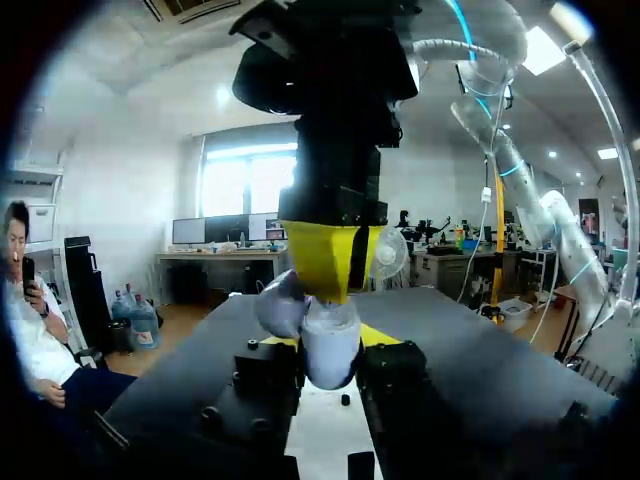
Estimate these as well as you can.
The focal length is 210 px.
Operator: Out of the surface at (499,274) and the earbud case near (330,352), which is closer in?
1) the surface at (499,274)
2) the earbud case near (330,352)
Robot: 2) the earbud case near (330,352)
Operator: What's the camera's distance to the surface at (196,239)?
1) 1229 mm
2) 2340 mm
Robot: 2) 2340 mm
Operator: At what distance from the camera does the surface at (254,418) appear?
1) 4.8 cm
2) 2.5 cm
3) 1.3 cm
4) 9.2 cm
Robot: 1) 4.8 cm
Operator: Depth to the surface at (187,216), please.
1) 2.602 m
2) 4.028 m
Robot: 1) 2.602 m
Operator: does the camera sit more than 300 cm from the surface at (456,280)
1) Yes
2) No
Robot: 2) No
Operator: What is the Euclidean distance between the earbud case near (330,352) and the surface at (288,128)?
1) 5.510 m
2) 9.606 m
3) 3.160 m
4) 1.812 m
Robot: 3) 3.160 m
